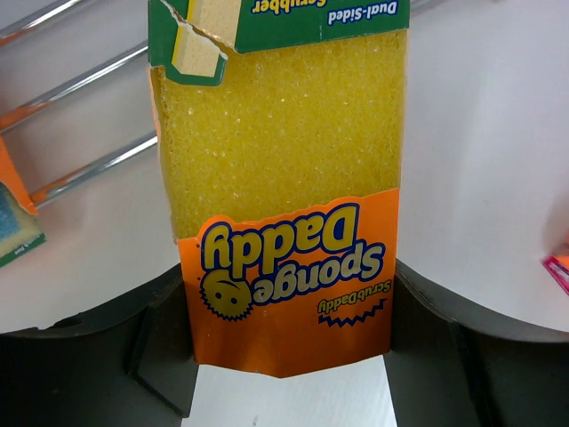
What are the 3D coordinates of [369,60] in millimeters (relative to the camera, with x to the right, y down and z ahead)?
(20, -38, 85)

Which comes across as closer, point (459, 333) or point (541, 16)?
point (459, 333)

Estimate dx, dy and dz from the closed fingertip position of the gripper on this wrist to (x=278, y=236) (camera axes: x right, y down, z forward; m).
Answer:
(-0.004, -0.013, -0.056)

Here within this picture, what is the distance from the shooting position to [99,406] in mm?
67

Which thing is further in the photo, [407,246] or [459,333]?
[407,246]

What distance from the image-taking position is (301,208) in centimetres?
9.3

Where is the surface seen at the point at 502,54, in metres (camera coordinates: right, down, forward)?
(0.139, -0.104, 0.223)

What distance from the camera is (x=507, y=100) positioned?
0.725 feet

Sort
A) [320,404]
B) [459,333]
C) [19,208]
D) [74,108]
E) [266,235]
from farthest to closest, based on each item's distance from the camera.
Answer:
[74,108] → [320,404] → [19,208] → [266,235] → [459,333]

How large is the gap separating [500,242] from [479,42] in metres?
0.131

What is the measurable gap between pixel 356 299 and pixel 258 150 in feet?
0.168

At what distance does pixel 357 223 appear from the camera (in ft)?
0.314

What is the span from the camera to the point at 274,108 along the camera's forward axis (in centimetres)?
8.6

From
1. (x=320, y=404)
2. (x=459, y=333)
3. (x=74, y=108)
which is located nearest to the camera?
(x=459, y=333)

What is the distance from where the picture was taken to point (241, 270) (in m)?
0.096

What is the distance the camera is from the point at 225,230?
0.304 ft

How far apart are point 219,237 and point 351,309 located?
0.145ft

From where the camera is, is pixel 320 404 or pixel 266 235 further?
pixel 320 404

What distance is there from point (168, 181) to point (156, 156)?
0.158m

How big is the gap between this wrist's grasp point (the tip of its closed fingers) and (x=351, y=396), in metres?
0.122

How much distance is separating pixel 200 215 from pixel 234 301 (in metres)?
0.026

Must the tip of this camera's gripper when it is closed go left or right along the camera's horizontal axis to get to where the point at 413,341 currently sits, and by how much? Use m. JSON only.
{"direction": "right", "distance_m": 0.034}

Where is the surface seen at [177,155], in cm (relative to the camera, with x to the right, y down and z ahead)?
(-2.8, -1.5, 8.8)

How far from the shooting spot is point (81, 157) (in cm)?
23.8

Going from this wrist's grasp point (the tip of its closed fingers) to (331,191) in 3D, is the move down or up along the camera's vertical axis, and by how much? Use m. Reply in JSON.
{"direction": "up", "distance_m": 0.025}

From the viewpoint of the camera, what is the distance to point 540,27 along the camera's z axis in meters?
0.223

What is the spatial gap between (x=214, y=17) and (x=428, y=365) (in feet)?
0.329
